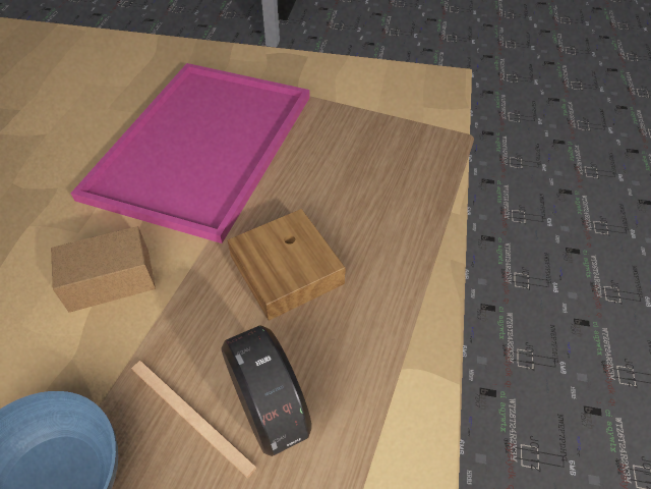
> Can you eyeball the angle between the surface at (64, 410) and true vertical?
28 deg
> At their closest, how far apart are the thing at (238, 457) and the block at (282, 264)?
3.7 inches
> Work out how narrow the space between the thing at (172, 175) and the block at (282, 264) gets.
0.7 inches
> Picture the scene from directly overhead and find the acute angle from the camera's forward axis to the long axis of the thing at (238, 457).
51 deg
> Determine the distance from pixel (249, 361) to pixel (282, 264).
5.3 inches
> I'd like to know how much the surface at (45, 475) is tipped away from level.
0 deg
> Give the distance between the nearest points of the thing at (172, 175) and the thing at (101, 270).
1.2 inches
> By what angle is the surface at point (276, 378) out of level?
19 deg
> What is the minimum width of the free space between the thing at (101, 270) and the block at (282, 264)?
2.8 inches
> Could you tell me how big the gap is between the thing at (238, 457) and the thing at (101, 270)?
2.7 inches
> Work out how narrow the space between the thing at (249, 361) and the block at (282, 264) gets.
1.5 inches
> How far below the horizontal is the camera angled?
51 deg
